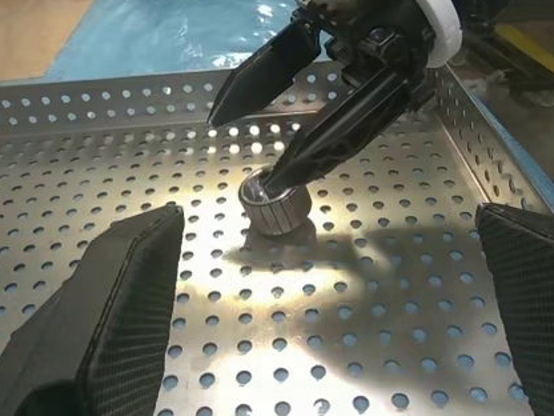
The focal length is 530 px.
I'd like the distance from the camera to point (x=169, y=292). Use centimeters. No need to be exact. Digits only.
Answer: 9
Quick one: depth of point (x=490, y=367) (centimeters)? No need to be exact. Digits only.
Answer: 20
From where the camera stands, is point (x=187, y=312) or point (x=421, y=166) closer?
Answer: point (x=187, y=312)
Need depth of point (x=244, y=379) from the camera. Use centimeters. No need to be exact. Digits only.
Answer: 21
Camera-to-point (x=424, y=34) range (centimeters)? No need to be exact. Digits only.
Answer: 23
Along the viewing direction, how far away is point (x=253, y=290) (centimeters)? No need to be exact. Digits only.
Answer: 24
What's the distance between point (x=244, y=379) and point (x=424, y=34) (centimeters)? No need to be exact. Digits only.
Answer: 17
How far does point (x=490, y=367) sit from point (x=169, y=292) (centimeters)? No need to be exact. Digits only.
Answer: 15
